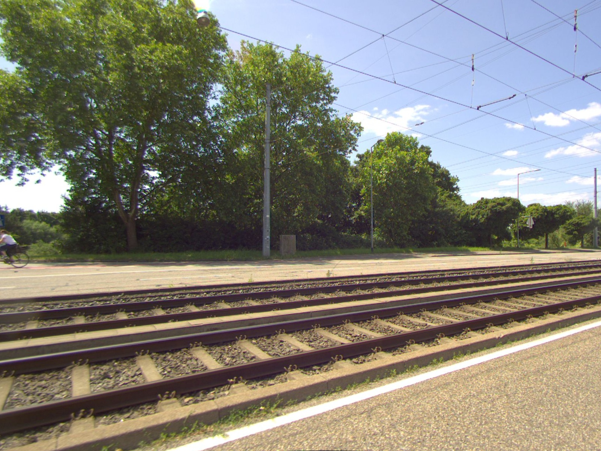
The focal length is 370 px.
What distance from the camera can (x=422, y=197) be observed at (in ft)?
112

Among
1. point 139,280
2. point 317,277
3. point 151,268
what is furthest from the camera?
point 151,268

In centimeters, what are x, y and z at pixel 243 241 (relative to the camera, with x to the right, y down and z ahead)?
(-472, 128, 3135)

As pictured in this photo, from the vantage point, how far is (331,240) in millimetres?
32688

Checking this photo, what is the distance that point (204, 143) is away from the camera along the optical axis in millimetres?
26769

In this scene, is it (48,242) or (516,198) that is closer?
(48,242)

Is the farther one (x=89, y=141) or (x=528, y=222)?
(x=528, y=222)

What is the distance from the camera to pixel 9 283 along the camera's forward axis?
11.5 meters

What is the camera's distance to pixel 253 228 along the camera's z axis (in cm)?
3192

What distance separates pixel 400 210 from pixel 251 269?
2182 centimetres

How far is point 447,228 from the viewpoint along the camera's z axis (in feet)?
140

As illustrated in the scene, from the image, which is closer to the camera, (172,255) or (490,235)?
(172,255)

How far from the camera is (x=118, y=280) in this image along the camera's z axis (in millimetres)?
11948

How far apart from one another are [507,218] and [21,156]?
46.0 m

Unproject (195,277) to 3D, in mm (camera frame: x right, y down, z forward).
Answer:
(-3437, 1669, 12486)

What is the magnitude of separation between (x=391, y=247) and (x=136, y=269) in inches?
836

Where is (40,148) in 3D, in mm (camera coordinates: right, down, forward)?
(-17885, -5095, 26935)

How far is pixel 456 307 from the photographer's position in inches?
315

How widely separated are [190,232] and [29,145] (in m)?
12.4

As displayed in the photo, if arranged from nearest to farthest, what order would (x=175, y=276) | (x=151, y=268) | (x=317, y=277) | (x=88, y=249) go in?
(x=317, y=277)
(x=175, y=276)
(x=151, y=268)
(x=88, y=249)

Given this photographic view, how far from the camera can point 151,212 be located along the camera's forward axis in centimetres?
3331

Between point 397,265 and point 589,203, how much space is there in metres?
52.5

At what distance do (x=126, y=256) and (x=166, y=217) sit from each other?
19.7 feet
